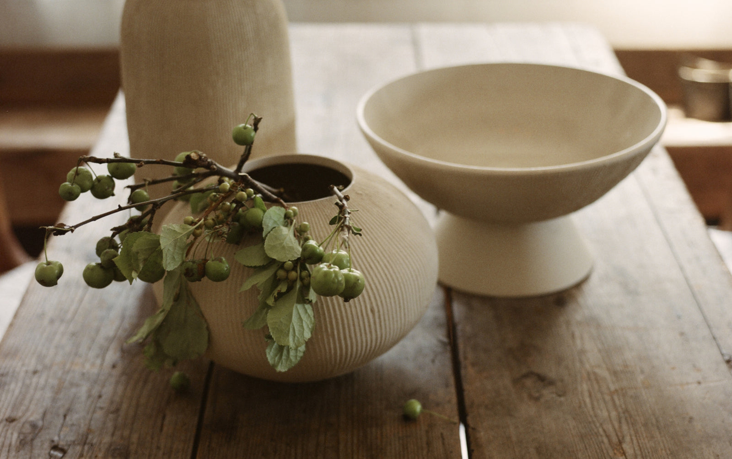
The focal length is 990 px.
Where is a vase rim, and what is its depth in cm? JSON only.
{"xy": [303, 162], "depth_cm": 81.1}
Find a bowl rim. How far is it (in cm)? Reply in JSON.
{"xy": [520, 170], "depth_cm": 77.2}
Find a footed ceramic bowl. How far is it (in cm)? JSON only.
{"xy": [510, 162], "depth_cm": 98.7}
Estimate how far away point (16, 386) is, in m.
0.795
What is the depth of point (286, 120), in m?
0.888
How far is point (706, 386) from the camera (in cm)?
78.7
